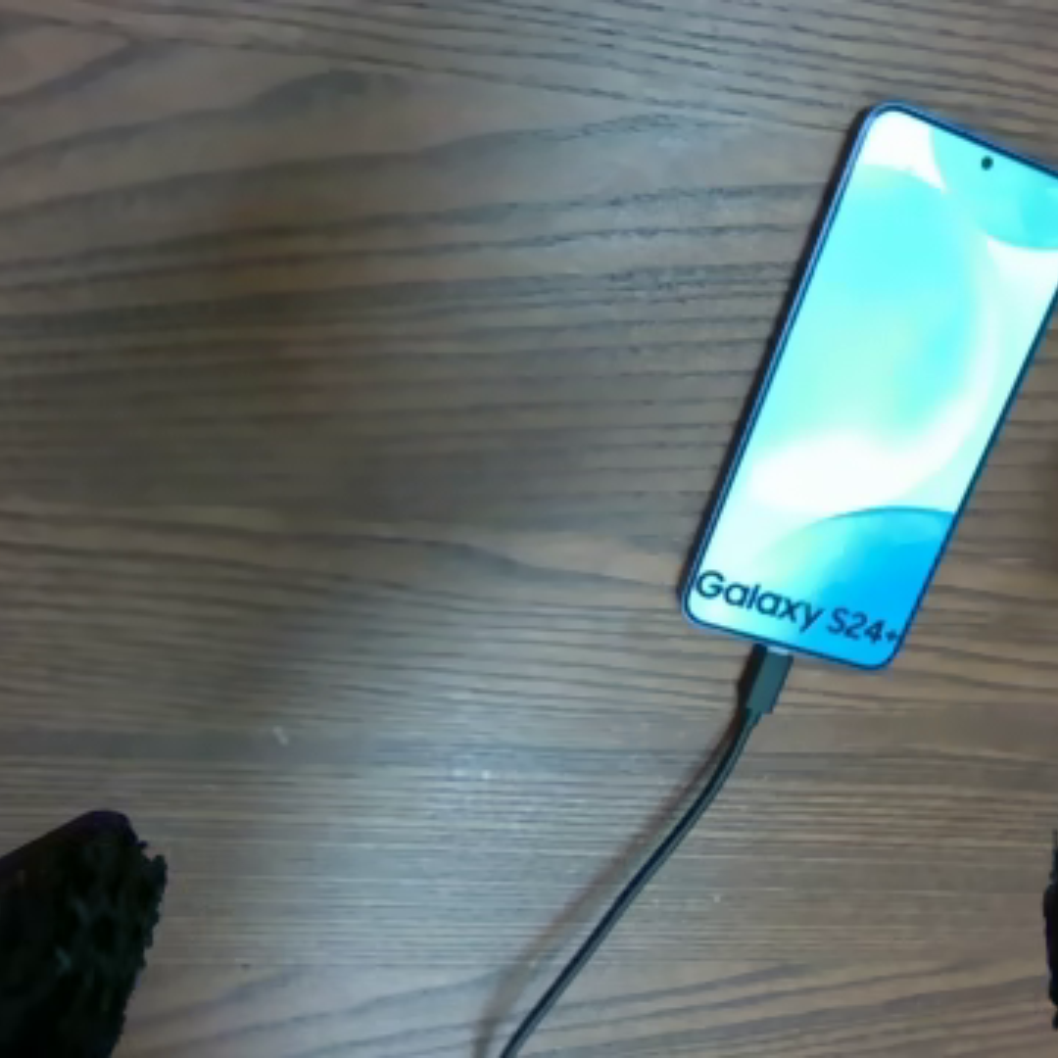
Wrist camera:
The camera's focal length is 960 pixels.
the phone at (953, 230) depth (cm):
27.4
approx. length of the phone at (953, 230) (cm):
16.1
